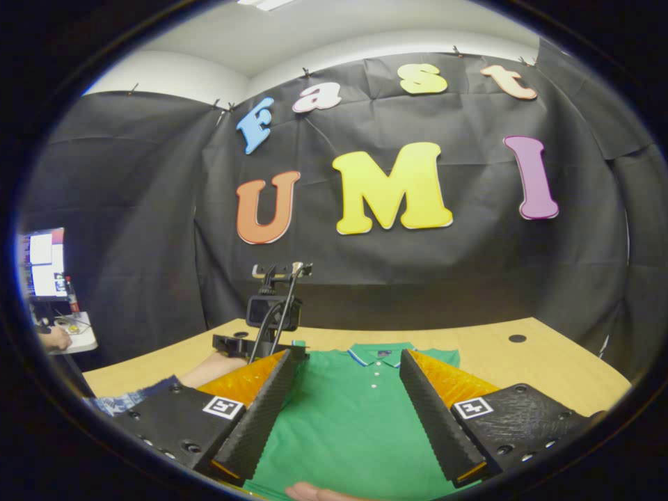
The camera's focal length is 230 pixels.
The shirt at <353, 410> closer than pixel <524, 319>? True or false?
true
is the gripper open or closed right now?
It's open, with a wide gap between the two jaws.
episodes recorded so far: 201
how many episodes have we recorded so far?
We've recorded 201 episodes so far.
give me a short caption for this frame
Gripper over a green shirt on a table
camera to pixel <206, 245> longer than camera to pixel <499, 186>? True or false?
true
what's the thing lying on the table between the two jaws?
a green polo shirt
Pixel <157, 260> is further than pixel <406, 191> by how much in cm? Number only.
11
